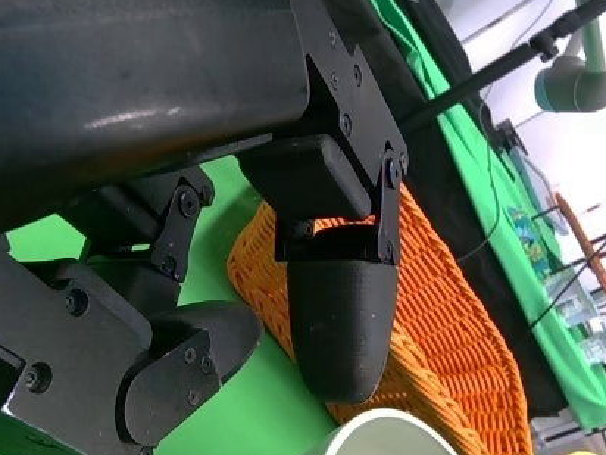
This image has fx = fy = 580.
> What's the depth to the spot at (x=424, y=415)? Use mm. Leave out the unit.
334
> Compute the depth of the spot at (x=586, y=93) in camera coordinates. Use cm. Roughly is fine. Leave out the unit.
141
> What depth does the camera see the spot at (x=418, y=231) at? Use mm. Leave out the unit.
472
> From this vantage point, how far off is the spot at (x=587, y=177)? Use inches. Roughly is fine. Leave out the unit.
76
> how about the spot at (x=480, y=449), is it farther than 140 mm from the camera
yes
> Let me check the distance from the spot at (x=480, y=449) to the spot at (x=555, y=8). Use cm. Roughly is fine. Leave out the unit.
173
